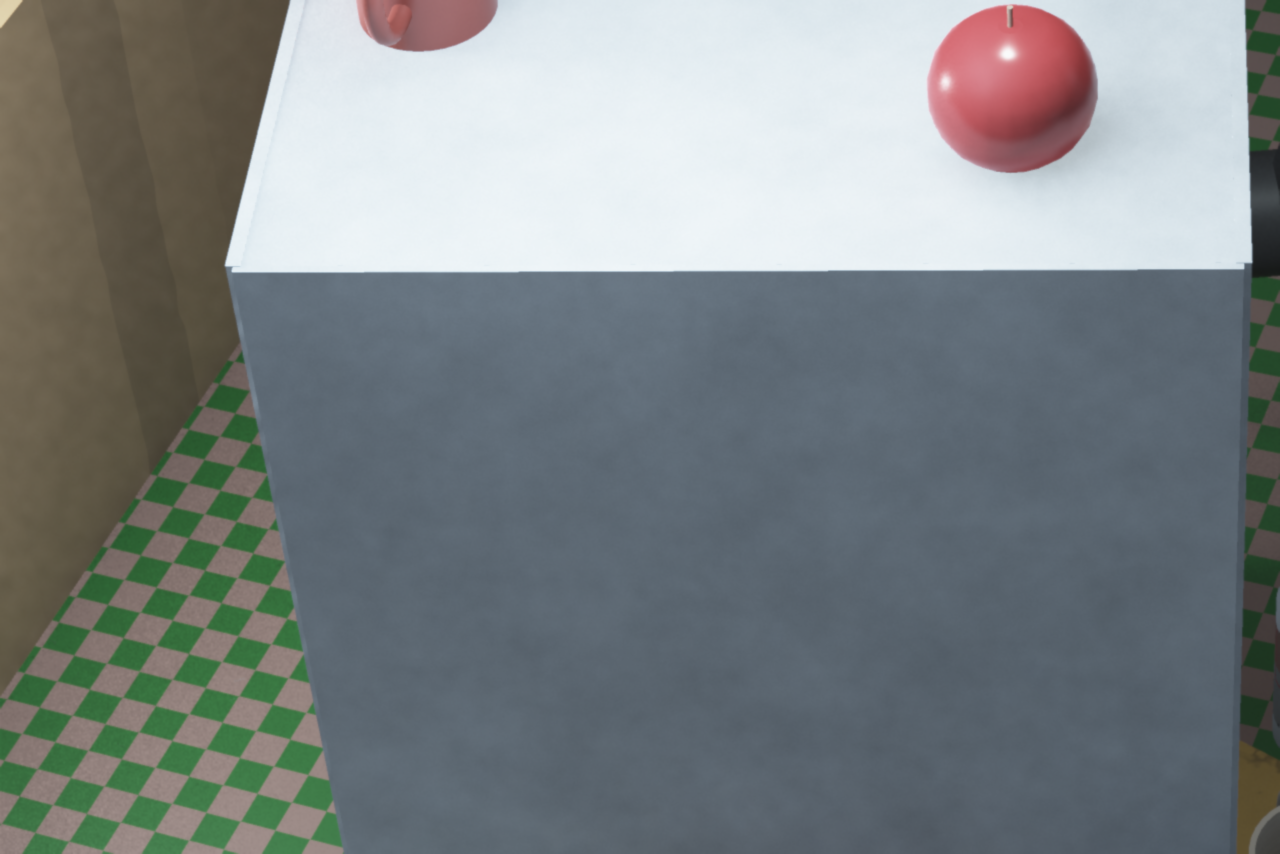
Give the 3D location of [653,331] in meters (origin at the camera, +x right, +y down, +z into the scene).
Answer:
(0.006, -0.041, 1.771)

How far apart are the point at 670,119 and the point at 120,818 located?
0.626 metres

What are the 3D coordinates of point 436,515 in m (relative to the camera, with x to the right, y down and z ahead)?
(-0.093, 0.040, 1.862)

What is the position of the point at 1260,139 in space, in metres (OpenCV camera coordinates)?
(0.393, -0.182, 2.583)

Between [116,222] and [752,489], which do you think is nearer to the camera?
[752,489]

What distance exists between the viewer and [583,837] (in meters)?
2.008

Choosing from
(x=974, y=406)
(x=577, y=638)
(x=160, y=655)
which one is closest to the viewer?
(x=974, y=406)

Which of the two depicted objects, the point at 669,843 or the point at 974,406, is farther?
the point at 669,843

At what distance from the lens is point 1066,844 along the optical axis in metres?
1.979

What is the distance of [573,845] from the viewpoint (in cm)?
201.3

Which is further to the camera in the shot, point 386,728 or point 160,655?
point 160,655

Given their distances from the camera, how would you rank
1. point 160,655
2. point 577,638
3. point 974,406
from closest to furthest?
point 974,406
point 577,638
point 160,655

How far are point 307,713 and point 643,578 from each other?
46.0cm

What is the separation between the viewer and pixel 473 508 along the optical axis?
185.6 centimetres

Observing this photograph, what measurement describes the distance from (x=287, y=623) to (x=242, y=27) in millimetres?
366

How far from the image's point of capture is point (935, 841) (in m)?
1.986

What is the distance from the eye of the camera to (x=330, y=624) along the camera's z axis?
191.8cm

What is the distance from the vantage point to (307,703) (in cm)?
229.4

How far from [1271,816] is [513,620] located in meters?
0.413

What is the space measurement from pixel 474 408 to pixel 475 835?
291mm

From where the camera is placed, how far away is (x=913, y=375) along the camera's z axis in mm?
1775

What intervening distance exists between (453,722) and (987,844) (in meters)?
0.267

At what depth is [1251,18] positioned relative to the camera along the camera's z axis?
8.770 feet
